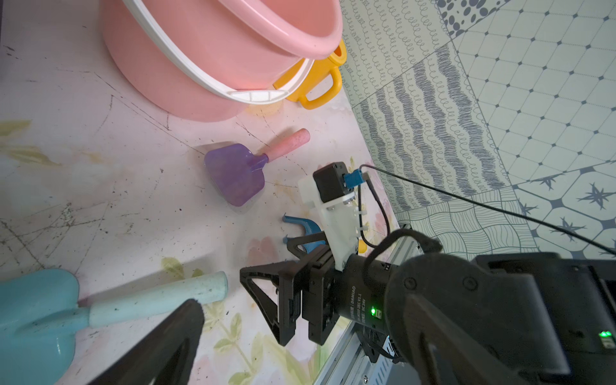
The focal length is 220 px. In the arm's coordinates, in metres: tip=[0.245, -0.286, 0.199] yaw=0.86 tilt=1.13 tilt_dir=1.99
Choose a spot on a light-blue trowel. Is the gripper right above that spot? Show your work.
Light-blue trowel: pixel (50, 310)
Going straight down, the gripper lands at: (182, 310)
Error right in the picture ≈ -0.091 m
Error up in the picture ≈ 0.000 m
Picture right, in the arm's axes = (cos(yaw), sin(yaw)) = (cos(0.86), sin(0.86)) = (0.652, 0.758)
Picture up, in the arm's axes = (-sin(yaw), cos(yaw)) = (-0.758, 0.652)
Move = error right * picture right + error up * picture up = -0.091 * (0.652, 0.758) + 0.000 * (-0.758, 0.652) = (-0.059, -0.069) m
New position = tip + move = (0.245, -0.286) + (-0.059, -0.069) = (0.186, -0.355) m
Distance to move = sqrt((-0.059)^2 + (-0.069)^2) = 0.091 m
Lined up (within 0.02 m)? 0.091 >= 0.02, so no
